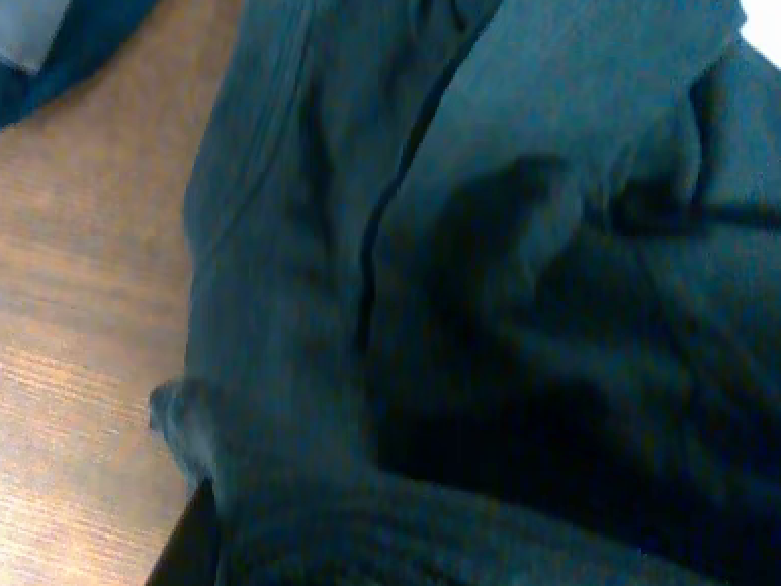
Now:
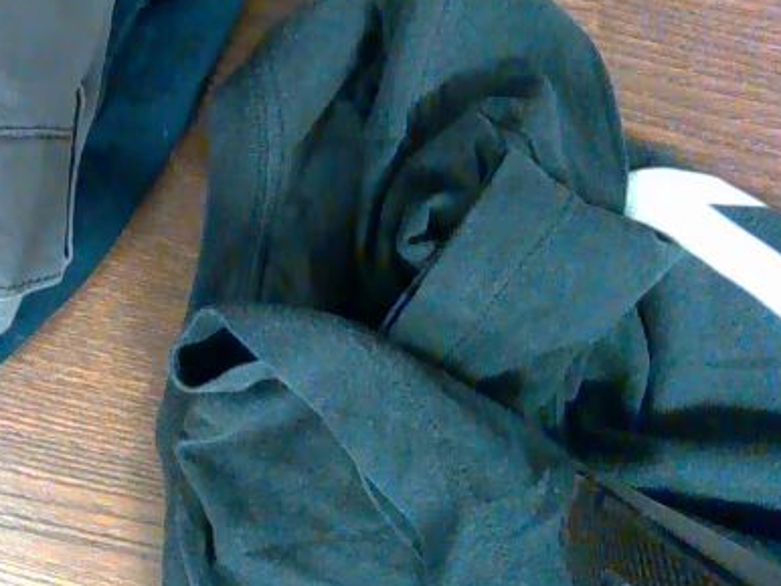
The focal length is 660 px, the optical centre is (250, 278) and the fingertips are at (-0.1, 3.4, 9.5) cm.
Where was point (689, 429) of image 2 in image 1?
[745, 216]
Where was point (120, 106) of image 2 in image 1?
out of view
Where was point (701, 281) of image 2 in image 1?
[758, 73]
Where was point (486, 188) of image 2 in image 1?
out of view
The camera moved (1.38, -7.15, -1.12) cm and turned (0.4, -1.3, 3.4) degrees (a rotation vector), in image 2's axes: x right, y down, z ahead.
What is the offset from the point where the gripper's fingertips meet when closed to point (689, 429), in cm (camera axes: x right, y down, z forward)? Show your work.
In image 1: (745, 216)
Lens distortion: small
With the camera's turn undone = (745, 216) rotated by (-0.4, 1.3, -3.4) degrees = (764, 189)
Shift in y = 189 − 429 = -240 px
Pixels from centre = 189 − 278 = -89 px
Depth = (focal length × move down − pixels from centre × move ahead) ÷ shift = (660 × (-7.15) − (-89) × (-1.12)) ÷ (-240) = (-4719 − 99.68) ÷ (-240) = -4818.68 ÷ (-240) = 20.1 cm
Right of the camera ≈ 13.6 cm
Down from the camera ≈ 4.7 cm
Offset = (right, down, depth) − fingertips = (13.6, 4.7, 20.1) − (-0.1, 3.4, 9.5) = (13.7, 1.3, 10.6) cm
Between the fingers? no
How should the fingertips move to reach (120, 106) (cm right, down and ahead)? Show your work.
In image 1: out of view, so can't triangulate
Depth ≈ 21.6 cm
Right of the camera = (x − centre x) × depth ÷ focal length = (120 − 250) × 21.6 ÷ 660 = -4.3 cm
Down from the camera = (y − centre y) × depth ÷ focal length = (106 − 278) × 21.6 ÷ 660 = -5.6 cm
Offset = (right, down, depth) − fingertips = (-4.3, -5.6, 21.6) − (-0.1, 3.4, 9.5) = (-4.2, -9.0, 12.1) cm
Between the fingers? no
